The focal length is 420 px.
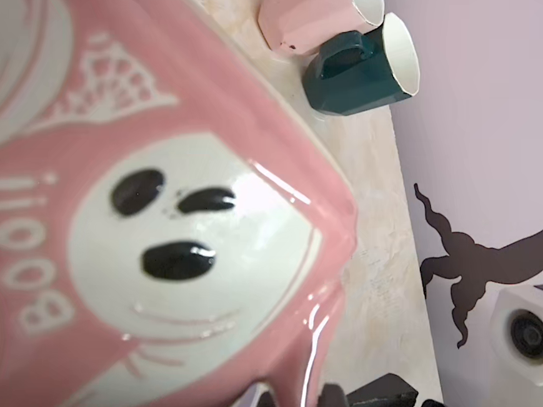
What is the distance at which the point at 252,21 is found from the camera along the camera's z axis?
1.403 feet

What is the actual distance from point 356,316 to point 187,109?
0.47 meters

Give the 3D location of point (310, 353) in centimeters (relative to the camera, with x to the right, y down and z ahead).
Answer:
(0.8, 2.6, 8.1)

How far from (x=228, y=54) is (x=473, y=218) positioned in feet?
2.23

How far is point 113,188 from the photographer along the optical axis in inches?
2.46

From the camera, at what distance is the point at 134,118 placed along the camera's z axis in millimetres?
61

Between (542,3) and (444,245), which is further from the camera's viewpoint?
(444,245)

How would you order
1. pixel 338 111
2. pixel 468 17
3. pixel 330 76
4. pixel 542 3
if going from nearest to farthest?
pixel 330 76, pixel 338 111, pixel 542 3, pixel 468 17

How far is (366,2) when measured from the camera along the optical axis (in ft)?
1.30

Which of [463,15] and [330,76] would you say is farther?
[463,15]

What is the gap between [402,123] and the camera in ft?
2.38

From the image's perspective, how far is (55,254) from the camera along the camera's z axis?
64 millimetres

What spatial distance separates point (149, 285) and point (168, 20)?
0.124 feet

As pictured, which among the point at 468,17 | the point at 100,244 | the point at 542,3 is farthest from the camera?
the point at 468,17

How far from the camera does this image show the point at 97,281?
0.07m

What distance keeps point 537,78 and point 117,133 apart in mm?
686

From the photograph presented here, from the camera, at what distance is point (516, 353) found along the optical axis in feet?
0.62

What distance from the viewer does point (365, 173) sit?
569 mm

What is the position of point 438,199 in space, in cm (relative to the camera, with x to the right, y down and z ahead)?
(28.3, -0.8, 69.3)

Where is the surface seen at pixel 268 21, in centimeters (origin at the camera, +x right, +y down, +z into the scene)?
(-0.3, -17.6, 42.2)

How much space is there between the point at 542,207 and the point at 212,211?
2.179 ft
